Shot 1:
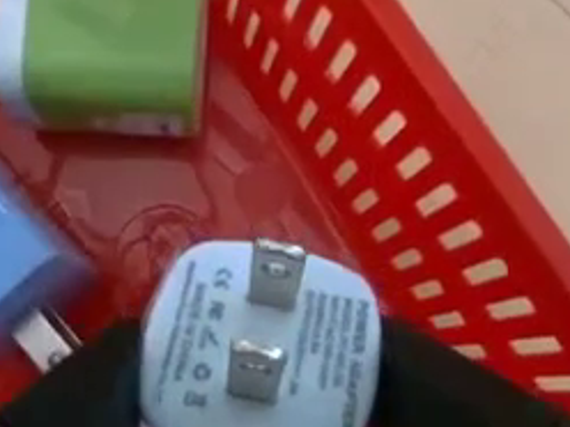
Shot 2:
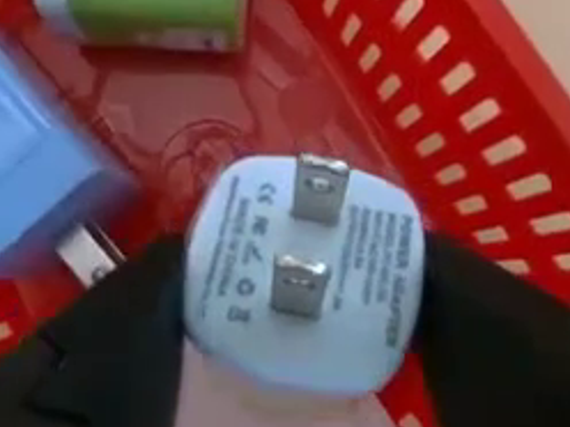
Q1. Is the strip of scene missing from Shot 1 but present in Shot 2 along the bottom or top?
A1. bottom

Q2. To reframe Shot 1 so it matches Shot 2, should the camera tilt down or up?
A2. down

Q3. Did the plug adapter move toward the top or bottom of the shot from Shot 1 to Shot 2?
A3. top

